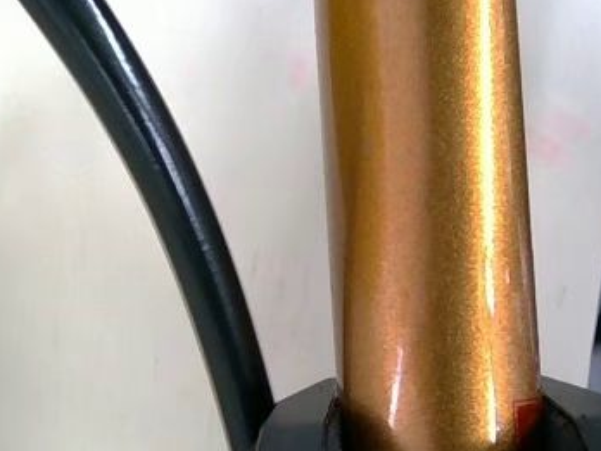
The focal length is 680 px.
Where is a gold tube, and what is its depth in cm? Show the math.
Position in the image: (432, 273)
Opposite edges: (336, 331), (534, 320)
Size in the image = sqrt((534 - 336)**2 + (331 - 320)**2) = 198 px
Real size ~ 2.6 cm
Depth = focal length * real size / size in the image = 680 * 2.6 / 198 = 8.9 cm
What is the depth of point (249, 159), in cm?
18.4
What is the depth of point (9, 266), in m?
0.15
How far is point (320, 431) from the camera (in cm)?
7.8
